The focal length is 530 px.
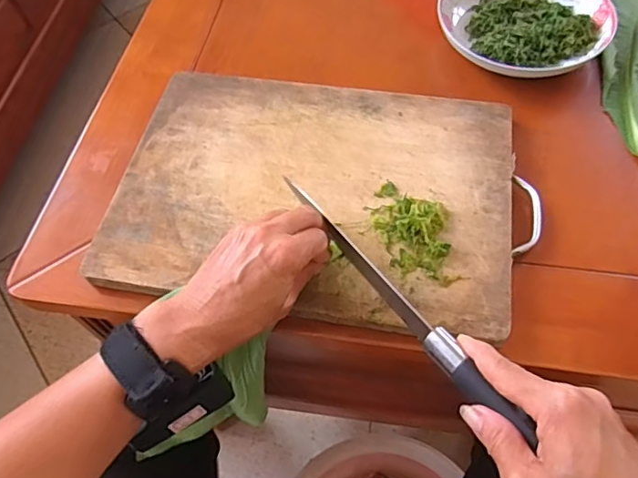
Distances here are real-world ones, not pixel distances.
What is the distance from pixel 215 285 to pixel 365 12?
0.431m

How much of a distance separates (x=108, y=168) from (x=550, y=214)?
40.8 cm

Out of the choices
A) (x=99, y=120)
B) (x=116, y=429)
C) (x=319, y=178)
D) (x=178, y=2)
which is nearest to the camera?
(x=116, y=429)

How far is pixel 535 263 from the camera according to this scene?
0.431 m

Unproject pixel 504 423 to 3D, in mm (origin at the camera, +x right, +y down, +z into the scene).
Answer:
(100, 100, 286)

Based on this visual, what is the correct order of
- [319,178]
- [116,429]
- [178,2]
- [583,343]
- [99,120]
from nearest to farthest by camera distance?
[116,429] < [583,343] < [319,178] < [99,120] < [178,2]

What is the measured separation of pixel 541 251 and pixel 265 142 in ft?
0.857

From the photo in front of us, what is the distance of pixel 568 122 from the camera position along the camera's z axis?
503 millimetres

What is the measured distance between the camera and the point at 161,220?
1.484 ft

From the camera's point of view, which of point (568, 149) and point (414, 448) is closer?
point (568, 149)

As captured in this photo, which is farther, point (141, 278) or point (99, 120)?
point (99, 120)

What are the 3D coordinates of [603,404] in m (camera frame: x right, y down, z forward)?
(0.144, 0.083, 0.266)

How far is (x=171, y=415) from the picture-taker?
0.355m

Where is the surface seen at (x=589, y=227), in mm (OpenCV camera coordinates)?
(231, -10, 447)

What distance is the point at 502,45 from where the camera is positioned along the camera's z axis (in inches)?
20.67

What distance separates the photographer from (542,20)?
54.7 cm

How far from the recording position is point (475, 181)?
456mm

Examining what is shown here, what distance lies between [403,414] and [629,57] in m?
0.448

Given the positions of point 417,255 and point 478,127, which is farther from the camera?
point 478,127

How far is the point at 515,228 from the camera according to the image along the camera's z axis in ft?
1.438

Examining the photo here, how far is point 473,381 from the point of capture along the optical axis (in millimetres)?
309

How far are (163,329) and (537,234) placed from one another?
30.0 centimetres

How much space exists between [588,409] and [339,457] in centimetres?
45.9
